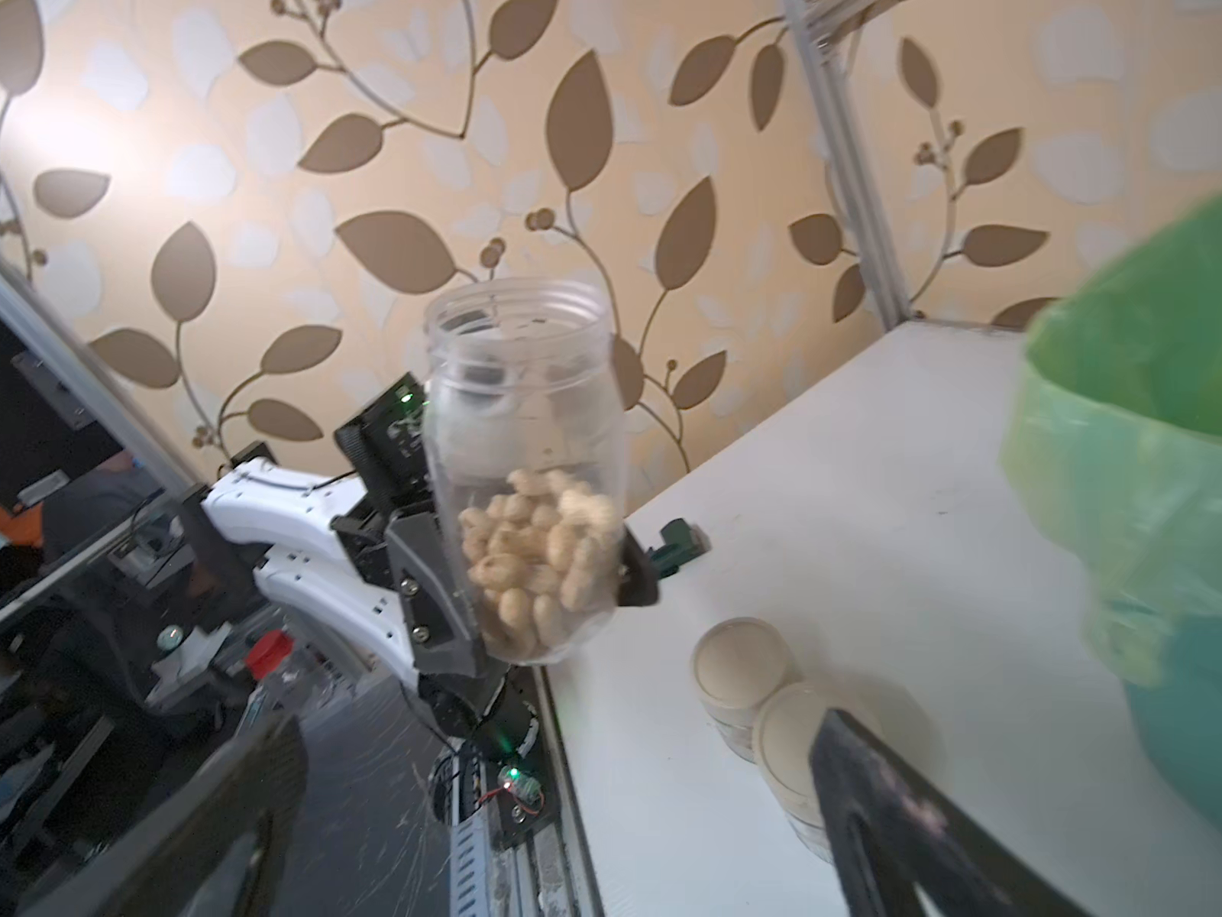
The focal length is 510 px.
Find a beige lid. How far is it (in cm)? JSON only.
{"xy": [739, 657], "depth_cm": 40.8}
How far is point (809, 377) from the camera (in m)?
0.859
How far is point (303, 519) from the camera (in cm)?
42.9
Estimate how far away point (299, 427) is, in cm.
74.4
